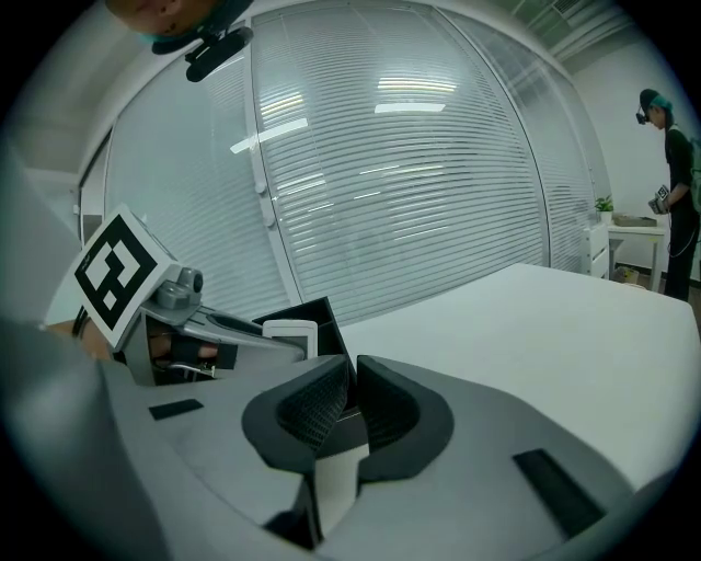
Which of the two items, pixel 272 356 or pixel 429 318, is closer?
pixel 272 356

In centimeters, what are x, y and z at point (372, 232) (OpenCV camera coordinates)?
(5.7, -12.1, 44.5)

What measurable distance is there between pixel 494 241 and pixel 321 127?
2.170 ft

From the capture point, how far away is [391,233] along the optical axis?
0.447 metres

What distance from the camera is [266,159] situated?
38.8cm

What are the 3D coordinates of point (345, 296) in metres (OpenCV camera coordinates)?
(-0.019, 0.058, 0.479)

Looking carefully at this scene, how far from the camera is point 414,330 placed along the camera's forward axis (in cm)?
37.7

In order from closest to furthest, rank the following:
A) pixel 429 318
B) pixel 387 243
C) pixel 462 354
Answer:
pixel 462 354, pixel 429 318, pixel 387 243

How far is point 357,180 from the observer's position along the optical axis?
0.413m

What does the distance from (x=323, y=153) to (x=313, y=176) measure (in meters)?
0.074

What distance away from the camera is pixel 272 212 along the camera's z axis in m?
0.407

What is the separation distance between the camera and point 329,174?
408 millimetres

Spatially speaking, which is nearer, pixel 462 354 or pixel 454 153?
pixel 462 354

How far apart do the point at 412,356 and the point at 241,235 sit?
55.8cm

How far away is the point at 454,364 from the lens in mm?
256

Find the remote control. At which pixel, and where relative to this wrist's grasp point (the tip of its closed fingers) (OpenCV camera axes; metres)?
[290, 334], offset (-0.049, 0.000, 0.034)

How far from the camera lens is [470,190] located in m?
0.424

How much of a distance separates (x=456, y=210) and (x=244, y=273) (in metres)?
0.681

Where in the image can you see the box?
[329, 319]
